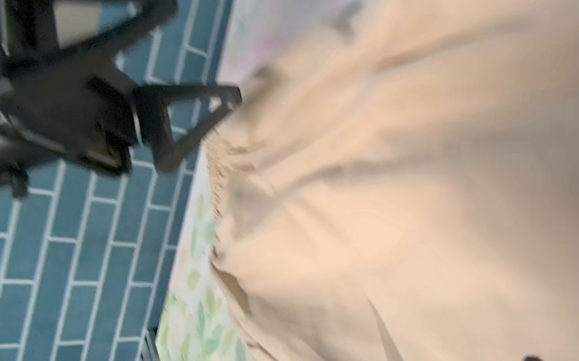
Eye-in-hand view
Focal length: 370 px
| greater camera distance (the spot at pixel (418, 228), the spot at pixel (365, 267)) | spot at pixel (365, 267) |
| deeper object, the spot at pixel (8, 350) vs the spot at pixel (60, 134) | spot at pixel (8, 350) |
| camera range to the spot at pixel (434, 233) (inches) | 7.4 |
| closer to viewer the spot at pixel (269, 334) vs the spot at pixel (404, 21) | spot at pixel (404, 21) |
| Euclidean the spot at pixel (434, 233)–the spot at pixel (8, 350) (inches) | 25.7 |
